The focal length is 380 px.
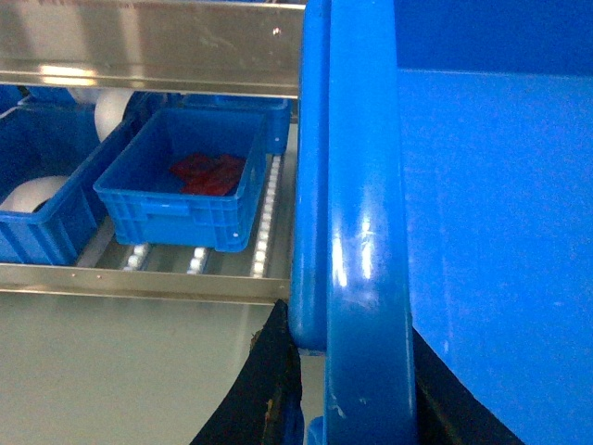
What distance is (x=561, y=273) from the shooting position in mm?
233

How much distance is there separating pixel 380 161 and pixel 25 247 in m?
0.927

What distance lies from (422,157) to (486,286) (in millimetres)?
92

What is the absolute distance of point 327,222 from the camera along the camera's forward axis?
0.240 ft

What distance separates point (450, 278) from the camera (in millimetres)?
228

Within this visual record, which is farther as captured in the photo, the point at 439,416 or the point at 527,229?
the point at 527,229

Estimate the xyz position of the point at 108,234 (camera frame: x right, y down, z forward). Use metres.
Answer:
(-0.464, 0.007, 0.883)

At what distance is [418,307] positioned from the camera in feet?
0.717

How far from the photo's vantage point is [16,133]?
0.987 m

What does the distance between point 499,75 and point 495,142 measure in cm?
5.4

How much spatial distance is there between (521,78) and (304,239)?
272 millimetres

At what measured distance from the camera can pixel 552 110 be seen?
0.871 feet

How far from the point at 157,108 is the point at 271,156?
35.1cm

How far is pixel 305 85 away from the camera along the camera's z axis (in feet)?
0.277

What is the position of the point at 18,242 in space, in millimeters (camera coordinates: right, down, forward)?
(-591, 23, 771)

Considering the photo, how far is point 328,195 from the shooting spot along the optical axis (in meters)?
0.075

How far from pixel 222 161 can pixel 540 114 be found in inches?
35.09

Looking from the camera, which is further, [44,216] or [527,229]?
[44,216]

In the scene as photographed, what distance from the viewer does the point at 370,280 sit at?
0.068 metres

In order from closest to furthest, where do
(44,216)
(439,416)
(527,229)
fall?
(439,416), (527,229), (44,216)

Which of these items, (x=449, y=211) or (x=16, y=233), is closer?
(x=449, y=211)

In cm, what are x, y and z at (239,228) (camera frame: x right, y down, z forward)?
(-14.6, -0.6, 83.6)

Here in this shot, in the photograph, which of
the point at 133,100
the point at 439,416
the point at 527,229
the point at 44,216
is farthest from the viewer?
the point at 133,100
